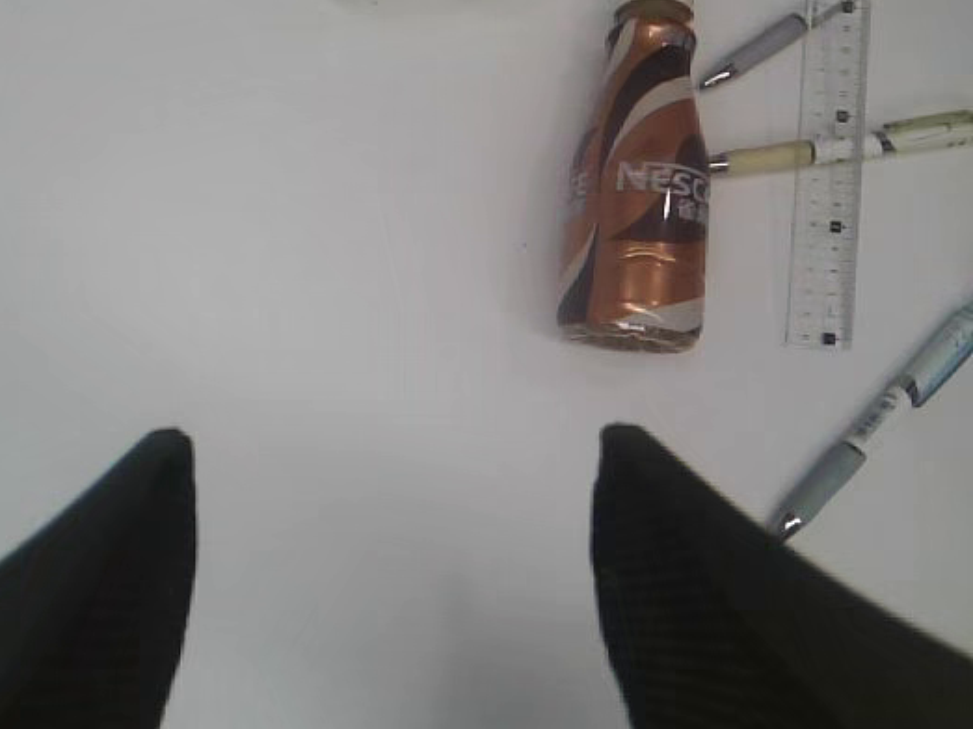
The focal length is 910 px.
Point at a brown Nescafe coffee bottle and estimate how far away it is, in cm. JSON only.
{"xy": [631, 283], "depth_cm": 35.1}
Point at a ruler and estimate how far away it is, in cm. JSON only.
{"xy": [821, 296], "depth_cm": 40.6}
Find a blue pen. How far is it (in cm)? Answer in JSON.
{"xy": [905, 395], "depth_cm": 39.3}
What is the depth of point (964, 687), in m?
0.066
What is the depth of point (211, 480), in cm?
39.1
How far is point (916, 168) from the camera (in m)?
0.419
